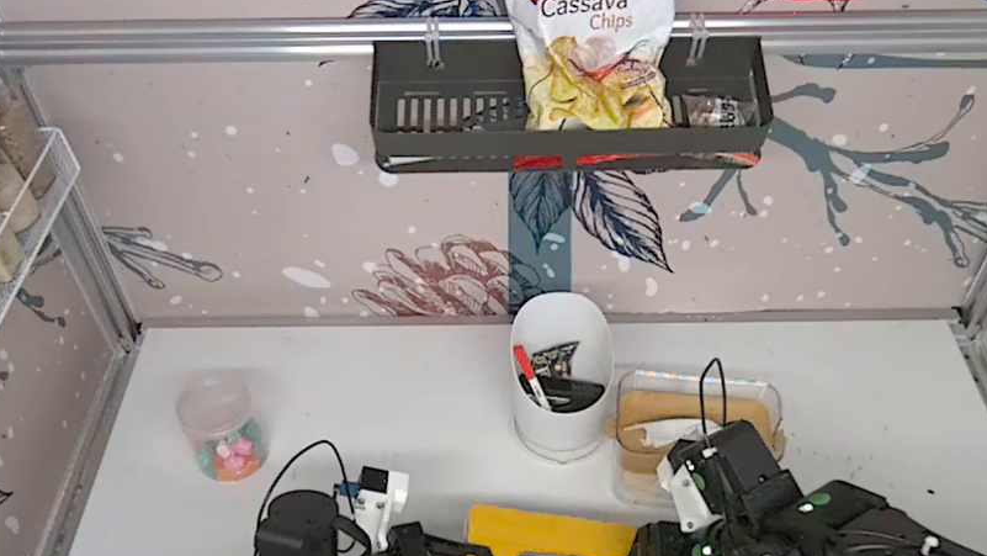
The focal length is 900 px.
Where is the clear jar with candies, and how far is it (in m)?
(226, 422), 1.006 m
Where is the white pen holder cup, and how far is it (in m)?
(561, 343), 1.054 m
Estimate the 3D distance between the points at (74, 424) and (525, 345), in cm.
60.7
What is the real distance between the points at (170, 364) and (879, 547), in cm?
94.2
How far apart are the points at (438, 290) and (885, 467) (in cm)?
62.6
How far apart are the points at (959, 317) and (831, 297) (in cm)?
18.4
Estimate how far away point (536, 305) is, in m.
1.02
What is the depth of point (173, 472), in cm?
106.8
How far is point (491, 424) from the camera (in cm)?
112.3
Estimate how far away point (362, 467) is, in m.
0.85
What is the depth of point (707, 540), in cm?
76.1
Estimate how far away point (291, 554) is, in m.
0.69
